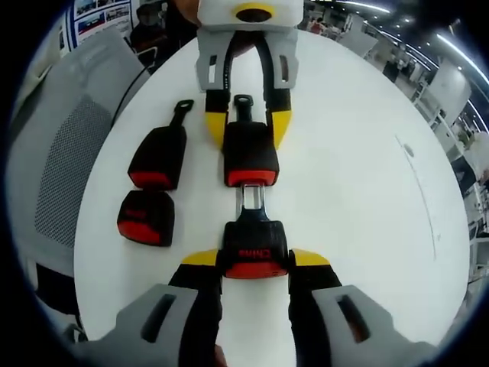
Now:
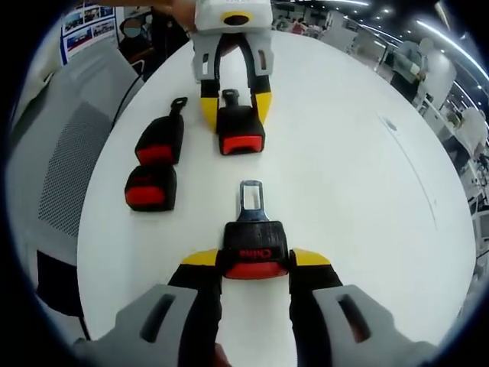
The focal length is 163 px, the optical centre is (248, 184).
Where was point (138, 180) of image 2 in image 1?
[132, 215]
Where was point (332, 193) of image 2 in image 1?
[344, 235]
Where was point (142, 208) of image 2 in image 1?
[137, 240]
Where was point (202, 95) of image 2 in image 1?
[207, 109]
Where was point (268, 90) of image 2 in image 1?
[288, 108]
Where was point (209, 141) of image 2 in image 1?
[214, 160]
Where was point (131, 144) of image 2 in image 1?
[128, 154]
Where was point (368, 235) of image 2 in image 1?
[371, 279]
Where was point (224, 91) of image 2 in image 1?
[236, 96]
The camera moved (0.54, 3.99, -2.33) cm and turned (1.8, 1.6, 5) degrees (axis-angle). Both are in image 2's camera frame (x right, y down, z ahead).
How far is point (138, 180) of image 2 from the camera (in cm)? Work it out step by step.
Match in image 1: (132, 215)
Lens distortion: too large to triangulate
Depth ~ 12.9 cm
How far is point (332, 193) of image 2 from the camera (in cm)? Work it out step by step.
Match in image 1: (344, 235)
Lens distortion: too large to triangulate
Depth ~ 17.2 cm
